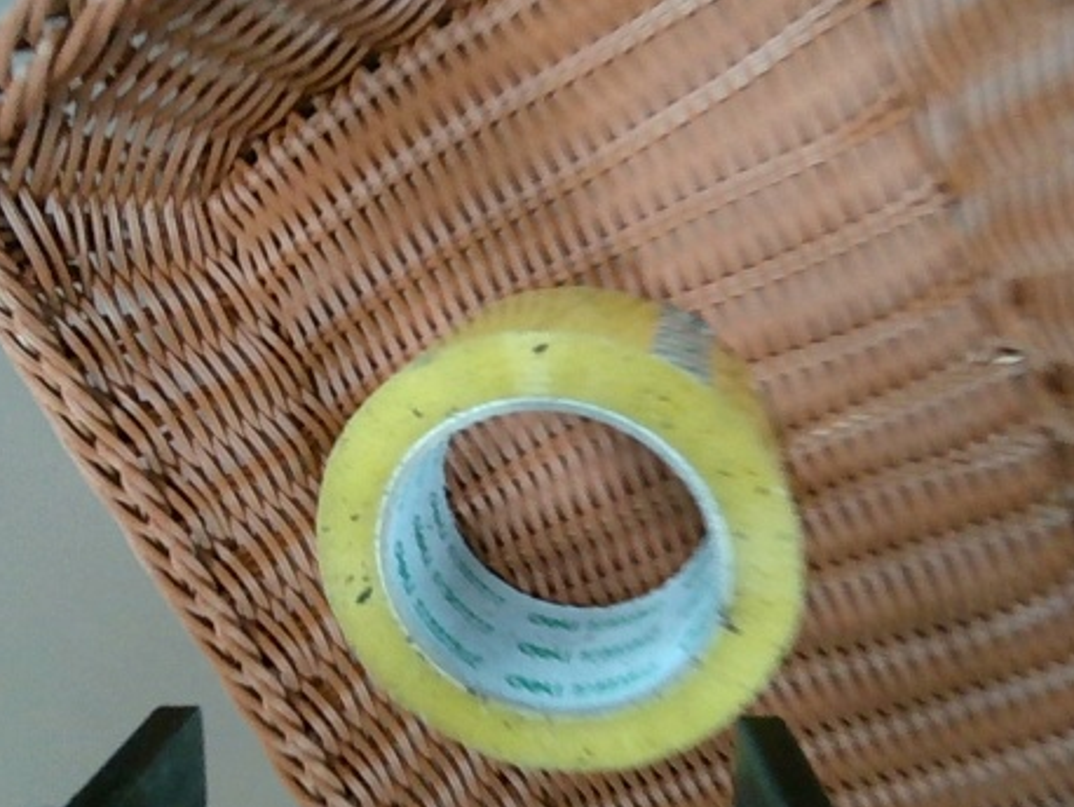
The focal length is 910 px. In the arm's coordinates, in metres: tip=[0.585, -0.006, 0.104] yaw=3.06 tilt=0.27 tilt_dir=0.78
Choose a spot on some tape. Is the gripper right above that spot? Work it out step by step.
Tape: pixel (556, 529)
Spot straight below the gripper: (557, 530)
Gap right in the picture ≈ 0.000 m
Gap up in the picture ≈ 0.001 m
Picture right, in the arm's axes = (cos(yaw), sin(yaw)) = (cos(3.06), sin(3.06)) = (-0.997, 0.082)
Picture up, in the arm's axes = (-sin(yaw), cos(yaw)) = (-0.082, -0.997)
Move = gap right × picture right + gap up × picture up = 0.000 × (-0.997, 0.082) + 0.001 × (-0.082, -0.997) = (0.000, -0.001) m
Goal = tip + move = (0.585, -0.006) + (0.000, -0.001) = (0.585, -0.007) m
Length of the move = √(0.000² + (-0.001)²) = 0.001 m
Lined up (within 0.02 m)? 0.001 < 0.02, so yes
